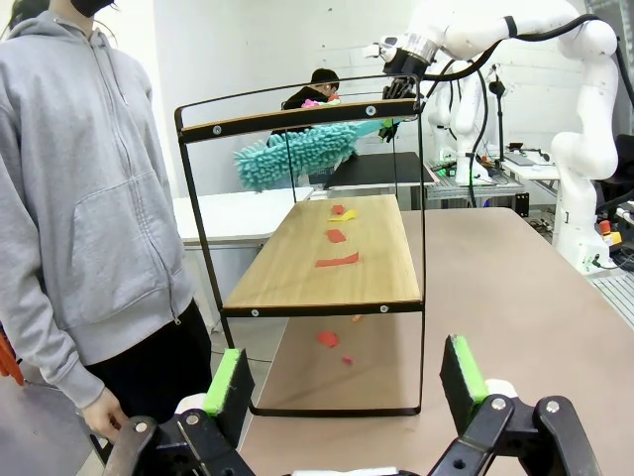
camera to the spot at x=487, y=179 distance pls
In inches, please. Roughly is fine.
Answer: 72
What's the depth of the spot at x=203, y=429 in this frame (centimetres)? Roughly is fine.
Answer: 9
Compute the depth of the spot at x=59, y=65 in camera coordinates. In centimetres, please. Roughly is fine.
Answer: 35
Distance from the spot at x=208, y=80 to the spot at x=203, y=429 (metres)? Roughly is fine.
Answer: 2.53
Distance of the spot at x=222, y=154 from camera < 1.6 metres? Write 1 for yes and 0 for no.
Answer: 0
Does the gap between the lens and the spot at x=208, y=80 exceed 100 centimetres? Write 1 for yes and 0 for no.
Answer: 1
